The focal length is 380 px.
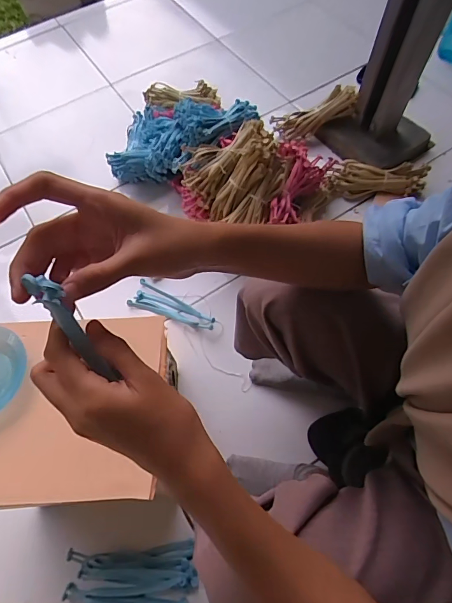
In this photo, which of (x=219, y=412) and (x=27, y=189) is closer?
(x=27, y=189)

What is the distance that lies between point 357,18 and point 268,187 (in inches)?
34.99

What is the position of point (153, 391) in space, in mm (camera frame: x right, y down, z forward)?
(-46, 57, 241)

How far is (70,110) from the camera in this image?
1.12m

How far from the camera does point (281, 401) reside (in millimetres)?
718

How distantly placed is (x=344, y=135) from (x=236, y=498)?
36.06 inches

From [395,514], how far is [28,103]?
5.321 ft

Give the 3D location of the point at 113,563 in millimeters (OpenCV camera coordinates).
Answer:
(-181, 421, 604)

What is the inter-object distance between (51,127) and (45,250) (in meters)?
1.13

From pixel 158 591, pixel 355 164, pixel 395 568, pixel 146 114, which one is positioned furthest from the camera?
pixel 146 114

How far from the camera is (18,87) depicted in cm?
130.5

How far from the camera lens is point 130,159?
2.798 ft

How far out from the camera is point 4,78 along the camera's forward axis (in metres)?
1.27

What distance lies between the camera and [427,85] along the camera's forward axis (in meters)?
1.03

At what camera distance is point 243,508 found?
246mm

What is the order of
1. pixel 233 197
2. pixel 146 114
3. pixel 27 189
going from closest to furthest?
1. pixel 27 189
2. pixel 233 197
3. pixel 146 114

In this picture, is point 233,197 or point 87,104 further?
point 87,104

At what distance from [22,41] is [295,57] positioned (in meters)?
0.90

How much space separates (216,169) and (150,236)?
0.56 m

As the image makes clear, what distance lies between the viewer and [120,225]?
0.774ft

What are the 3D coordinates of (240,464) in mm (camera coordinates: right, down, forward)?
(26, 282, 652)

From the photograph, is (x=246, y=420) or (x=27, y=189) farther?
(x=246, y=420)

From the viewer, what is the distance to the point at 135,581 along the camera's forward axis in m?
0.60
